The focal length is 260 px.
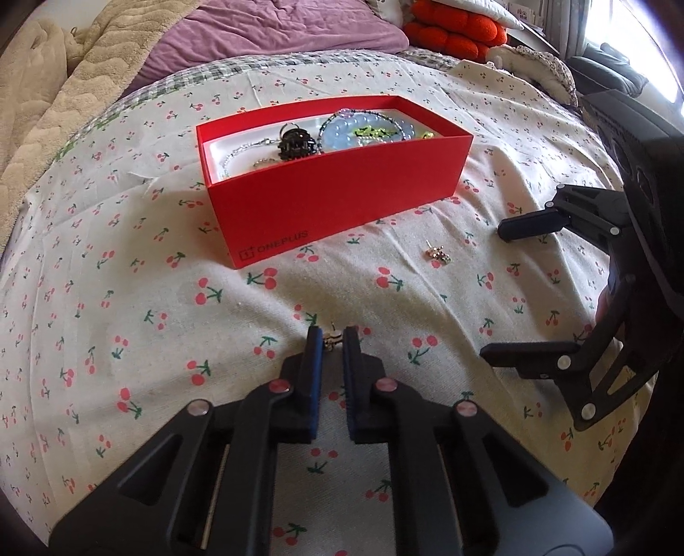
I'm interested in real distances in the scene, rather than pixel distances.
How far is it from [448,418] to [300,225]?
11.6 centimetres

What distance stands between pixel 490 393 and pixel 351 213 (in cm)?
12.7

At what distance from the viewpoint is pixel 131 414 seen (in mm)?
86

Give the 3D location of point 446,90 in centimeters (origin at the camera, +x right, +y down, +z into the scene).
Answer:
(18.8, -29.2, 32.7)

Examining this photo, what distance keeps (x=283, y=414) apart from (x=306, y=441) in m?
0.01

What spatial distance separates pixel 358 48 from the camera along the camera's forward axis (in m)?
0.52

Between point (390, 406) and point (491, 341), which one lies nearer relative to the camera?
point (390, 406)

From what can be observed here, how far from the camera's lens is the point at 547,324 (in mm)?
123

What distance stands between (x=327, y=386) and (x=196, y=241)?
110 millimetres

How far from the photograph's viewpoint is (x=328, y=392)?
107mm

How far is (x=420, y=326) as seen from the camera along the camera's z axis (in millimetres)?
126

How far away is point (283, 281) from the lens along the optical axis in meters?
0.14

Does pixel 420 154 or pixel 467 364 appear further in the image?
pixel 420 154

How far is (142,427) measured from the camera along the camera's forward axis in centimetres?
8.4

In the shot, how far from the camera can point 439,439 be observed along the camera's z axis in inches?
2.48

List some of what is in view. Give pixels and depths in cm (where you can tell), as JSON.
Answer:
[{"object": "small gold earring", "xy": [331, 338], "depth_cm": 12.3}, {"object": "beige quilt", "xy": [51, 107]}, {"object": "purple blanket", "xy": [278, 25]}]

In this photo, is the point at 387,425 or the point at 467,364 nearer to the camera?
the point at 387,425

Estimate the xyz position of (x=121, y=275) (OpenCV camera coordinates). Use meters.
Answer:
(-0.134, 0.004, 0.129)
